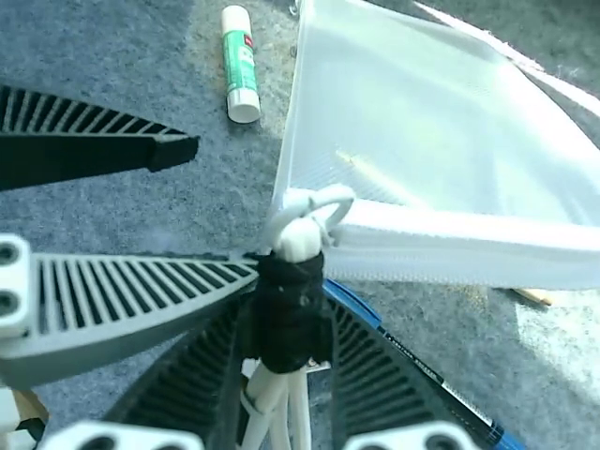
Q: distance camera point <496, 100>
1. 276mm 2. 581mm 3. 843mm 4. 400mm
A: 1.
Q: How far does the camera sit from point <429, 427>?
1. 40mm 2. 77mm
A: 2.
Q: What's the spatial distance between point <132, 15> and point <537, 127>?
1. 148mm 2. 288mm
A: 2.
Q: distance camera point <132, 15>
1. 544mm 2. 304mm
A: 2.
Q: Check: point <217, 368> nearer than 200mm to camera?
1. Yes 2. No
A: 1.
Q: Need to know the nearer one: point <43, 167> or point <528, 154>.
1. point <528, 154> 2. point <43, 167>
A: 2.
Q: depth of point <537, 127>
1. 380mm 2. 134mm 3. 190mm 4. 268mm
A: 4.
